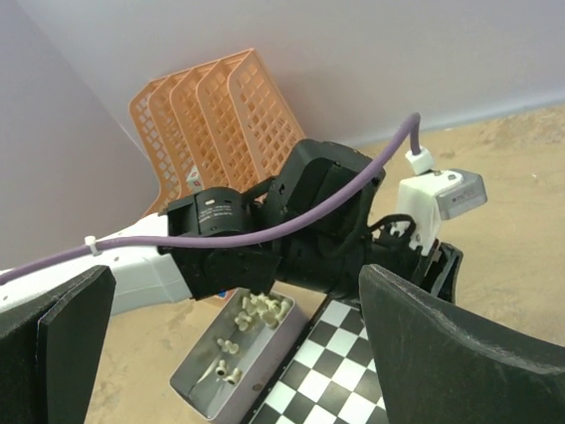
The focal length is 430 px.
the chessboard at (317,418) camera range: 484 millimeters
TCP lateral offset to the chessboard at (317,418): right 89 millimeters
